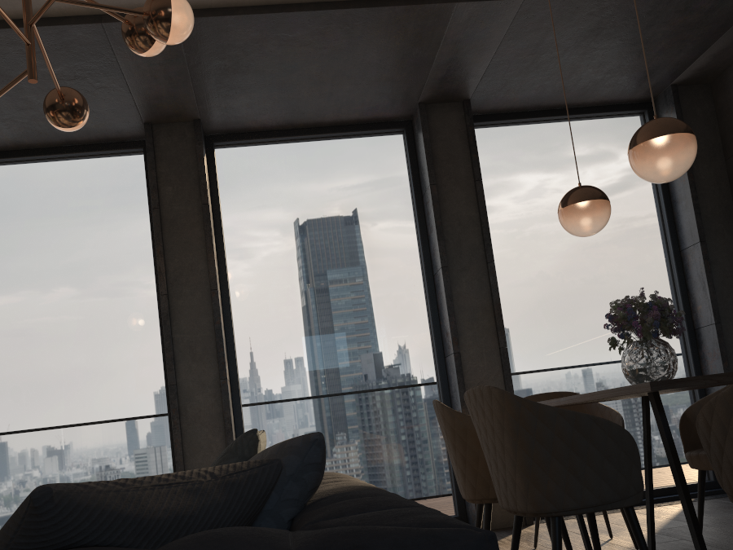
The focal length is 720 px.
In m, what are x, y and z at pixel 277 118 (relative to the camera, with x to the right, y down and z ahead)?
(-0.63, -1.10, 5.22)

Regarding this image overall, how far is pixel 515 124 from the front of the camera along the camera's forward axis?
5.67 metres

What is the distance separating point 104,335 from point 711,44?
454 centimetres

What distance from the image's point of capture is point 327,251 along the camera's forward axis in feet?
17.3

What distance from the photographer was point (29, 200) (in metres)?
5.09

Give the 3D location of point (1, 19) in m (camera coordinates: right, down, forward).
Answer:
(-1.88, -1.30, 3.83)

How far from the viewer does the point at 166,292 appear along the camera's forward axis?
4751 mm

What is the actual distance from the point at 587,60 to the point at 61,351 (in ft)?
13.3

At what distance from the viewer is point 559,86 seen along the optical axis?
5345 millimetres

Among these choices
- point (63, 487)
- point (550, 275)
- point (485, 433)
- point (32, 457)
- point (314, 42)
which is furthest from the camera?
point (550, 275)

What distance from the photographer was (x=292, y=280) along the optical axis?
5.18 metres

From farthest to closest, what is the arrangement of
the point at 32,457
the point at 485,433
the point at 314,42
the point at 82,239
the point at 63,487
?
the point at 82,239 → the point at 32,457 → the point at 314,42 → the point at 485,433 → the point at 63,487

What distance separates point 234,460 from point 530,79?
3.92m

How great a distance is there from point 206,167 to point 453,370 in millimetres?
2220

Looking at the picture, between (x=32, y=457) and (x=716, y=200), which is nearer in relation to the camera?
(x=32, y=457)

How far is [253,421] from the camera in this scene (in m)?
4.90

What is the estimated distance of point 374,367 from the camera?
16.7ft

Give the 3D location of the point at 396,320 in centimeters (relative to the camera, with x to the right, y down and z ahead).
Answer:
(21, 33, 520)

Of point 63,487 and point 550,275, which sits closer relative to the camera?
point 63,487

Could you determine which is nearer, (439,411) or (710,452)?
(710,452)

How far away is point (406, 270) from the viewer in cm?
530

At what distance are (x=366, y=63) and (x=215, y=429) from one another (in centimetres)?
252

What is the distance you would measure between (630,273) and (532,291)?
783 mm
